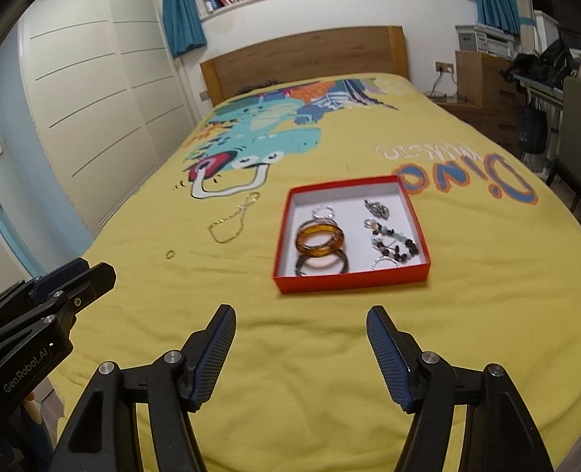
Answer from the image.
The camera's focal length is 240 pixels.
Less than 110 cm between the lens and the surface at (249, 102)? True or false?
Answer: false
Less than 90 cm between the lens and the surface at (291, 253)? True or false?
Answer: true
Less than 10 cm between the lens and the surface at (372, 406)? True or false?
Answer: false
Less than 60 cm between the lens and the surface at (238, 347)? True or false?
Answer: true
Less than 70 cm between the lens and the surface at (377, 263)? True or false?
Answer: true
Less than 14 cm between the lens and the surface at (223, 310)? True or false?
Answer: true
